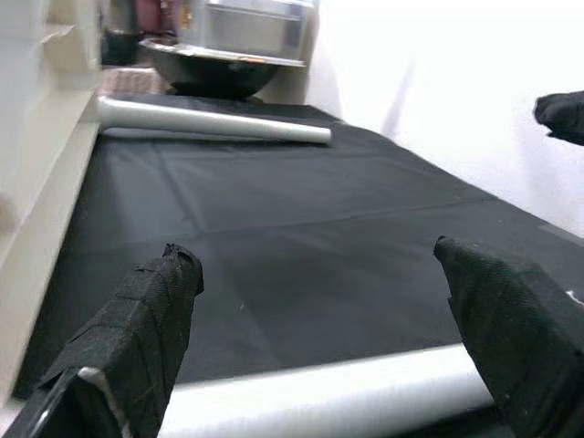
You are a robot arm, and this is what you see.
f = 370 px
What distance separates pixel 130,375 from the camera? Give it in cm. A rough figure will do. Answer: 6
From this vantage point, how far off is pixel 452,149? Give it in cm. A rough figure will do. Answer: 68
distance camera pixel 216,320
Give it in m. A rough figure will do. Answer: 0.27
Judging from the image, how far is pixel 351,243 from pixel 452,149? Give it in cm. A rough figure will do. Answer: 39
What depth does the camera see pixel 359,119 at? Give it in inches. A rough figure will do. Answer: 35
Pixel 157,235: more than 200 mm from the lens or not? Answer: yes
